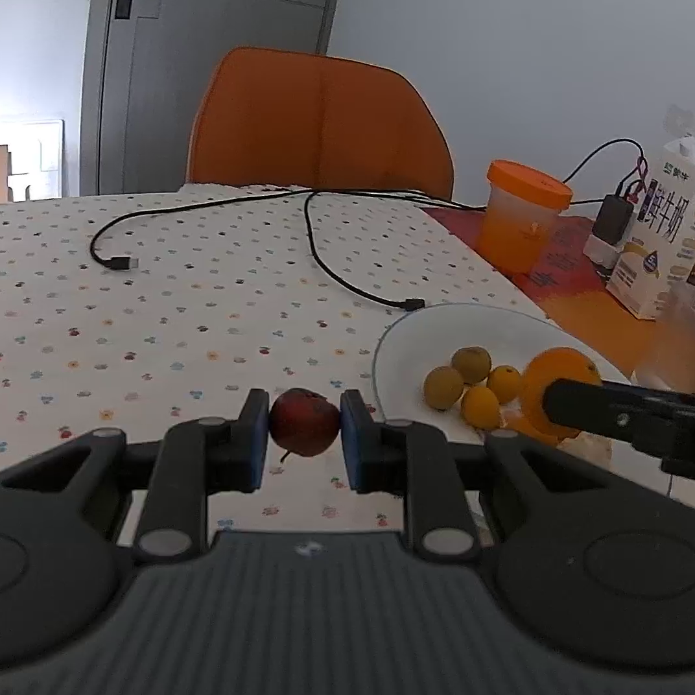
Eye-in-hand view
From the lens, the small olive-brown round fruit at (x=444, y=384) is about 283 mm away.
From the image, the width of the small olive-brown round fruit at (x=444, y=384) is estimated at 28 mm.
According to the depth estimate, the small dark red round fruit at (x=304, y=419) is 130 mm from the camera.
